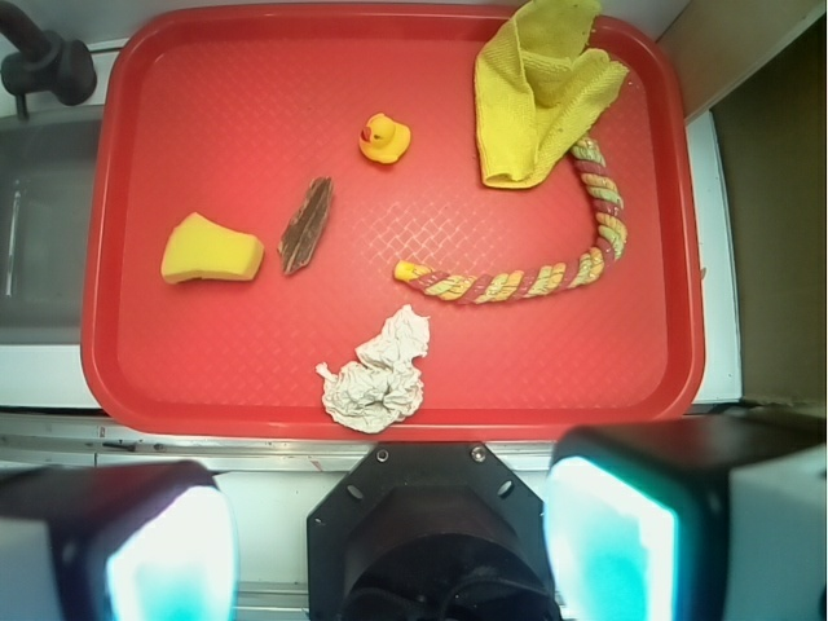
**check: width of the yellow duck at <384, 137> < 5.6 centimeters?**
yes

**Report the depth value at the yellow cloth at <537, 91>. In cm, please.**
about 28.4 centimeters

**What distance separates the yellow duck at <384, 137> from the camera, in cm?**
about 27.1 centimeters

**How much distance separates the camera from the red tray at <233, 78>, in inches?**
about 11.5 inches

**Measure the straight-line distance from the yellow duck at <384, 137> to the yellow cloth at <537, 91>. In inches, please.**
about 4.4 inches

